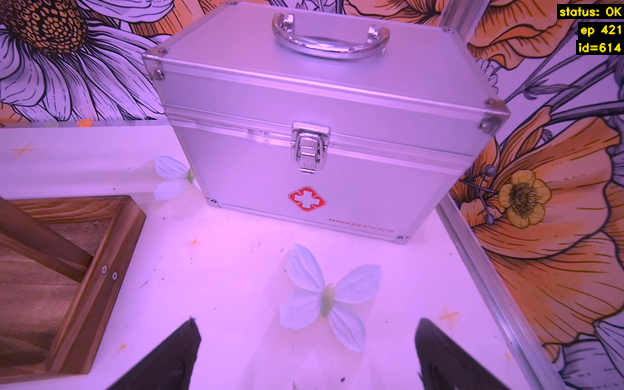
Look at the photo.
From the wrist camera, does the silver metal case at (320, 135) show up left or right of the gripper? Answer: right
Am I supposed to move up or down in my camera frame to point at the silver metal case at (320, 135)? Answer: up
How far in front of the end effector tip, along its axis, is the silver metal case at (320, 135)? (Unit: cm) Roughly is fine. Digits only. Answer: 11
